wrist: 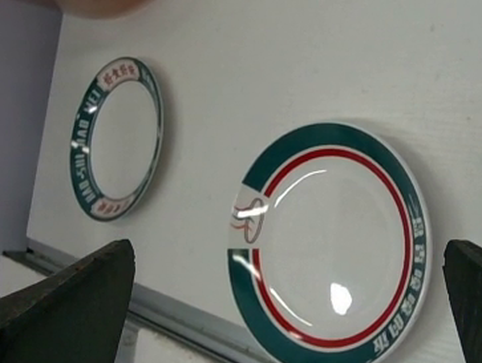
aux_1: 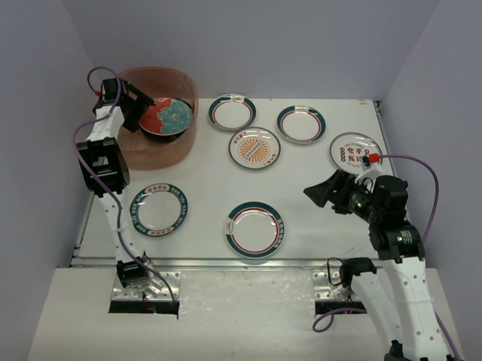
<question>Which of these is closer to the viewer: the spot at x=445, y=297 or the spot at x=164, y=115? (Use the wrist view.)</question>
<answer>the spot at x=445, y=297</answer>
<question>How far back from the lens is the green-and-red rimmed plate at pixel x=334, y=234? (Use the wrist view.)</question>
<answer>41.6 cm</answer>
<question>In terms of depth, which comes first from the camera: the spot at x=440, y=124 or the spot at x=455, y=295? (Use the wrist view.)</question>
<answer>the spot at x=455, y=295</answer>
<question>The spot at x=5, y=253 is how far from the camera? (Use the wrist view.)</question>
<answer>85.6 cm</answer>
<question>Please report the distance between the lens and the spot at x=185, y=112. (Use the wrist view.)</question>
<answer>57.6 cm</answer>
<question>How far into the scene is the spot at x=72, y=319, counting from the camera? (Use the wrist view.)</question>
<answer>11.2 cm</answer>
